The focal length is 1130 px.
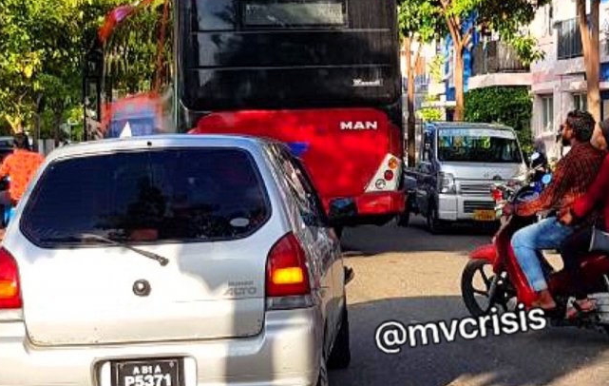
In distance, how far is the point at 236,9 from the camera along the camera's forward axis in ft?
44.6

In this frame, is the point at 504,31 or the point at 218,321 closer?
the point at 218,321

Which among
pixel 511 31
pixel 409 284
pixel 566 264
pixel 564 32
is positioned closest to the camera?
pixel 566 264

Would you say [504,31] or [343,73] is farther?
[504,31]

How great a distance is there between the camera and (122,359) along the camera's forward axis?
5276mm

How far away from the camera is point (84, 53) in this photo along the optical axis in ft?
102

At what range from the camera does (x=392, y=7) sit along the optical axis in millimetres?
13949

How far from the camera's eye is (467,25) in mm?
42880

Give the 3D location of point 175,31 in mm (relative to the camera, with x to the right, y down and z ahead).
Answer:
(-1554, -1936, 13610)

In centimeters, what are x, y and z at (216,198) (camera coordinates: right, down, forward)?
(-44, 3, 559)

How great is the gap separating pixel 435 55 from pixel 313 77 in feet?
118

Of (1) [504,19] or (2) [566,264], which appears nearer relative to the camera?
(2) [566,264]

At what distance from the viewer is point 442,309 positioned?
10544 mm

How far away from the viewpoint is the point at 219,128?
13623 mm

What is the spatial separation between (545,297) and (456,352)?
0.81 meters

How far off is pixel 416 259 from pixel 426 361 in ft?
23.2

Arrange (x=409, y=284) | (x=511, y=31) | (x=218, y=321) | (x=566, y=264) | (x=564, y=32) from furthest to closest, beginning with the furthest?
1. (x=564, y=32)
2. (x=511, y=31)
3. (x=409, y=284)
4. (x=566, y=264)
5. (x=218, y=321)

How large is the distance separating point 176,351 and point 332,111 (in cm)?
896

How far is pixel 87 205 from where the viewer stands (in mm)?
5527

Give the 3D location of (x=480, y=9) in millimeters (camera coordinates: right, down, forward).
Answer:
(4763, -4959, 30971)

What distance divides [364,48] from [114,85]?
21.8 feet

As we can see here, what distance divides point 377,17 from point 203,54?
2.20 meters

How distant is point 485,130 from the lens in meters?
20.1
